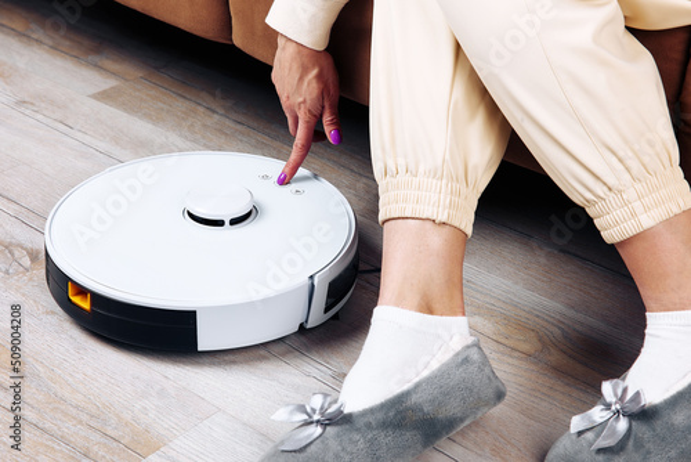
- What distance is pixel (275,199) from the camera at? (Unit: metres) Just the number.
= 1.50
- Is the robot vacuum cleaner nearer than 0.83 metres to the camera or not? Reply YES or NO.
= NO
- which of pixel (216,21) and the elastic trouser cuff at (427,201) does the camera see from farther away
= pixel (216,21)
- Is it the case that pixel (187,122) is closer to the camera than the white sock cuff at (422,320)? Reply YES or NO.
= NO
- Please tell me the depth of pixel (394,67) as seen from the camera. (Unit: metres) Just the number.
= 1.27
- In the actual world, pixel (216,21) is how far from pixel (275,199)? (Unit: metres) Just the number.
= 0.41
